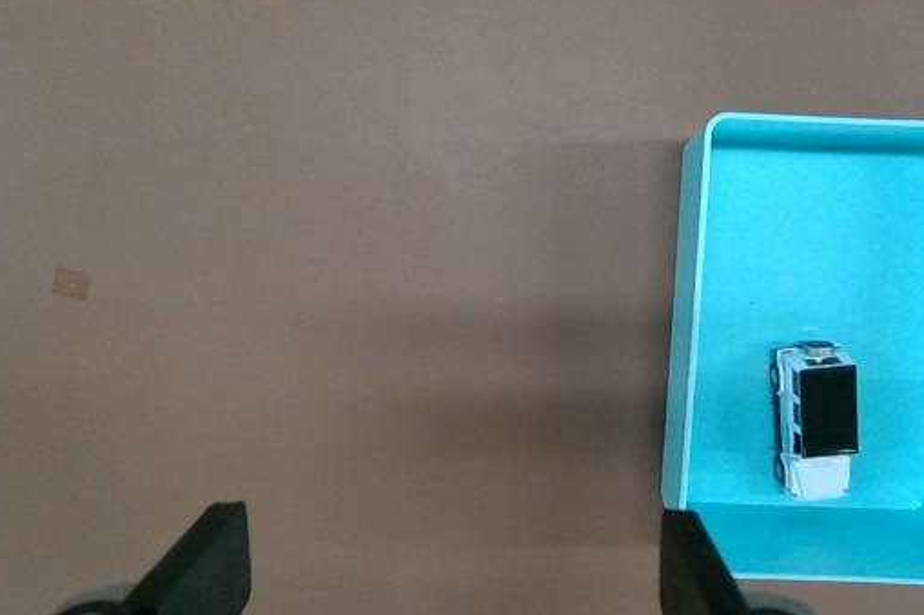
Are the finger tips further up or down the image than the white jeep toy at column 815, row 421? The finger tips are further down in the image.
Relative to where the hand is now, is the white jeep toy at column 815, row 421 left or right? Should be right.
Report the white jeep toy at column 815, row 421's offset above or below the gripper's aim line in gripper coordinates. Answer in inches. You'd move 3.7in down.
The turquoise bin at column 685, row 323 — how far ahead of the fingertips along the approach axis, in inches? Approx. 13.2in.
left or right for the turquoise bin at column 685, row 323 I'd say right.
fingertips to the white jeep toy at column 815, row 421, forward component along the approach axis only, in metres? 0.351m along the approach axis.
